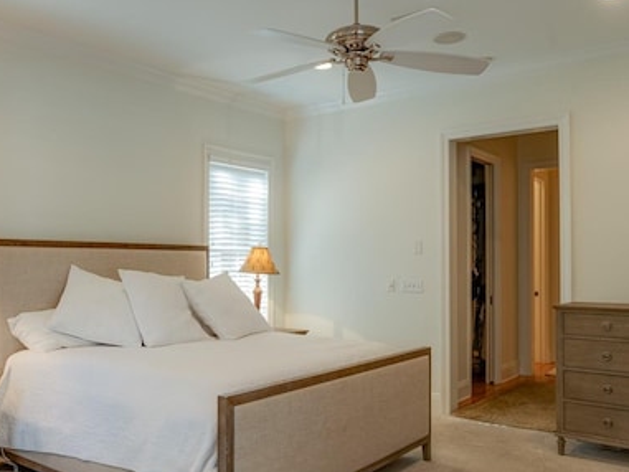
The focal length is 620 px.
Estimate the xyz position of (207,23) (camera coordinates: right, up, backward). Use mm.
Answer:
(-665, 1304, -3844)

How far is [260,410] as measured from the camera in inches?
100

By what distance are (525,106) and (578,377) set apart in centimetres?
199

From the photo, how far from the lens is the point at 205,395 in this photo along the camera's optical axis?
251cm

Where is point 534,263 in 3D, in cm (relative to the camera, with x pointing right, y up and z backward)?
(233, -30, -685)

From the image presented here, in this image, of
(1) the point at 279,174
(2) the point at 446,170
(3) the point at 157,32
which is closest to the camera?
(3) the point at 157,32

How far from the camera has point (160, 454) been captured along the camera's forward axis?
2.57 meters

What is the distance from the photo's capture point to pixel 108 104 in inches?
174

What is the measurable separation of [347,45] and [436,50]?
5.22ft

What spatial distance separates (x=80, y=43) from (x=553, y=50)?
3207 mm

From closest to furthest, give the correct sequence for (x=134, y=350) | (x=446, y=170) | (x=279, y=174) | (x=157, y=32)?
(x=134, y=350) < (x=157, y=32) < (x=446, y=170) < (x=279, y=174)

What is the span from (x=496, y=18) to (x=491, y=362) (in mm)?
3590

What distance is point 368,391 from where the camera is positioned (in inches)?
129

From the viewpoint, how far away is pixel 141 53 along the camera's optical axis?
4361 millimetres

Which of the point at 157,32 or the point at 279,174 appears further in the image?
the point at 279,174

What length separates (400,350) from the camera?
3.66 meters

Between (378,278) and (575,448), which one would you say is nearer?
(575,448)

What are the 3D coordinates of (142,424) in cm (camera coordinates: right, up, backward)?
(-76, -83, -267)

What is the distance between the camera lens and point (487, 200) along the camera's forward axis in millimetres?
6319

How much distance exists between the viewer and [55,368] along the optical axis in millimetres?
3201

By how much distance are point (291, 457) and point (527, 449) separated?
6.83 ft

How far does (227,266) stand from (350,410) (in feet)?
8.38

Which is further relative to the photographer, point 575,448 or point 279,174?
point 279,174
